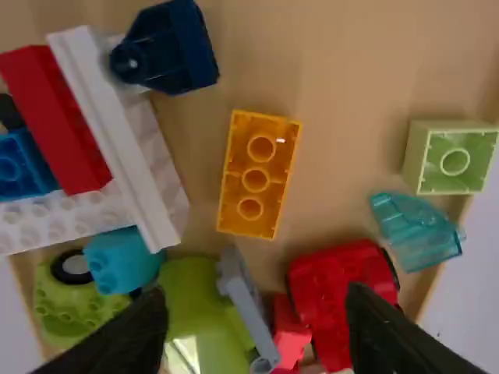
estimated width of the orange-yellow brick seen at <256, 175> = 3 centimetres
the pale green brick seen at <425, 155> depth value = 14 centimetres
